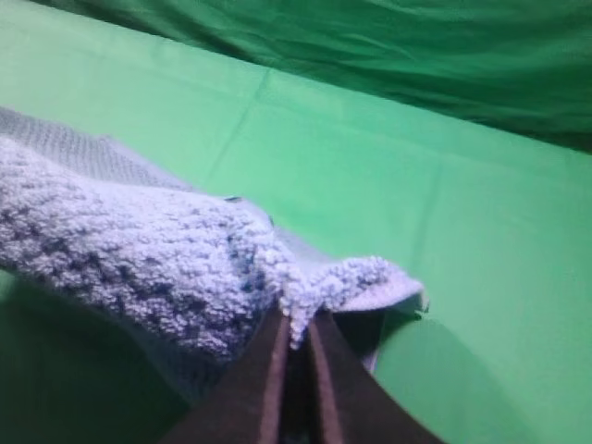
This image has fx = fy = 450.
Measured from the camera, the spot at (x=216, y=67) is five hundred seventy-nine millimetres away.
The 3D distance between the spot at (x=446, y=189) and the spot at (x=491, y=240) comes to sixty-eight millimetres.
In camera coordinates, the spot at (x=565, y=109) has a depth of four hundred eighty-eight millimetres.
The spot at (x=47, y=321) lies at roughly four hundred eleven millimetres from the camera.
Seen from the camera, the spot at (x=250, y=126) lies at a depth of five hundred thirty millimetres.
The range from the camera to the spot at (x=491, y=240) is four hundred forty-two millimetres.
The z-distance from the camera to the spot at (x=446, y=189) is four hundred seventy-two millimetres.
